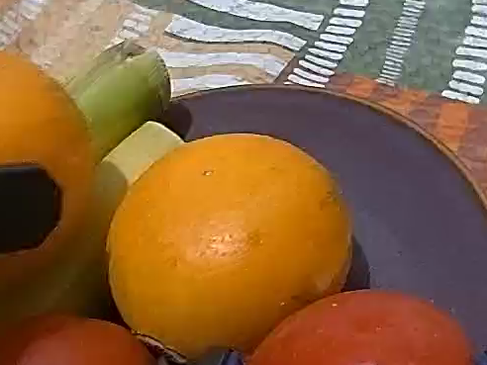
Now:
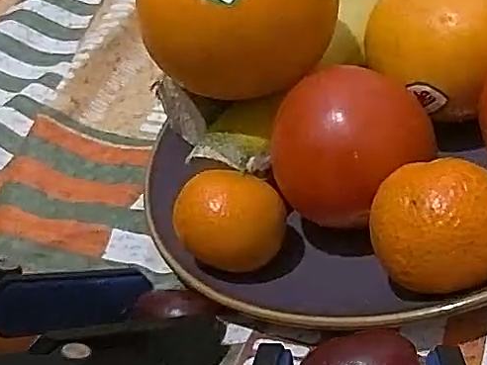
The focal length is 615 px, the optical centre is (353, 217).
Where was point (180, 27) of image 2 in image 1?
out of view
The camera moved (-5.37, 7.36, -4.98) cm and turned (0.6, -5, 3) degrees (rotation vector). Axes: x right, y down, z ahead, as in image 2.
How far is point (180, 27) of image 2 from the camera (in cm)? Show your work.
Match in image 1: out of view, so can't triangulate
Depth ≈ 16.7 cm
